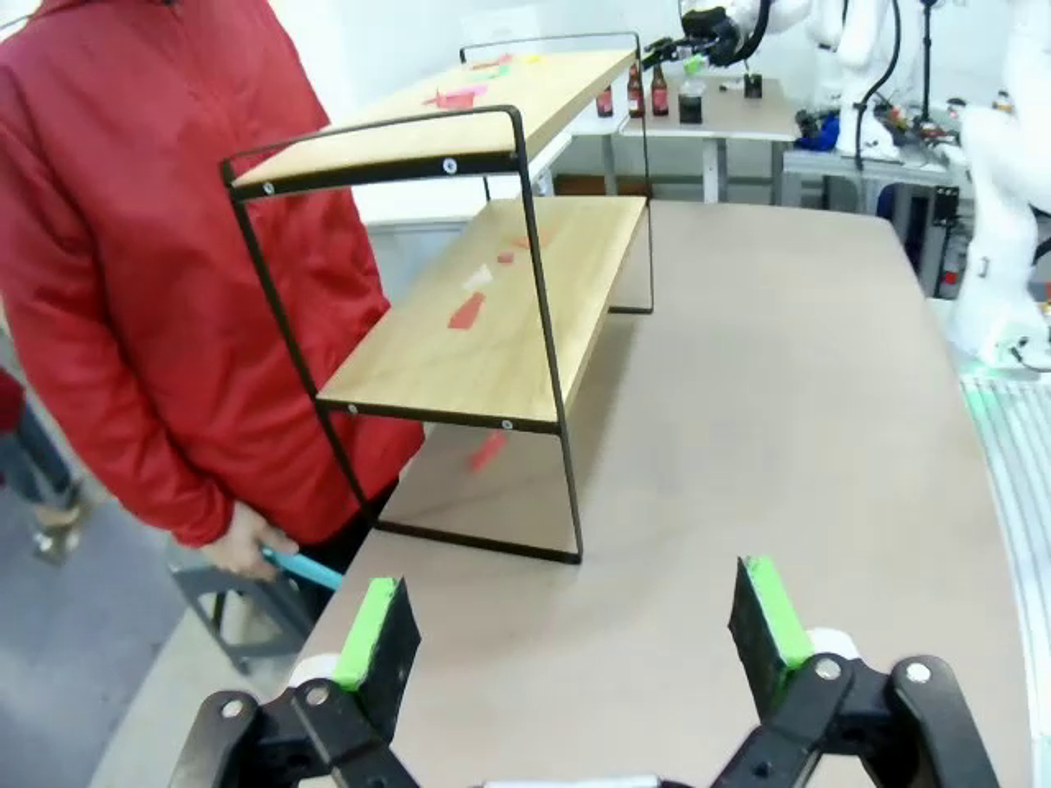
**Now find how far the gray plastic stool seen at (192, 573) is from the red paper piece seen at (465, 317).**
1.057 m

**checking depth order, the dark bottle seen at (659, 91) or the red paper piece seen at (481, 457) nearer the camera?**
the red paper piece

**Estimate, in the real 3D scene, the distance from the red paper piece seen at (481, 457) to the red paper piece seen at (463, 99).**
0.350 m

